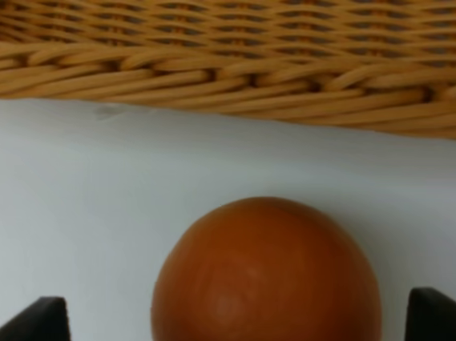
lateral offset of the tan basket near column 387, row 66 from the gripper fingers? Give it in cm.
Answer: 3.9 centimetres right
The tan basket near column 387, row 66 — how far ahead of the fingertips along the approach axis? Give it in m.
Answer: 0.029 metres
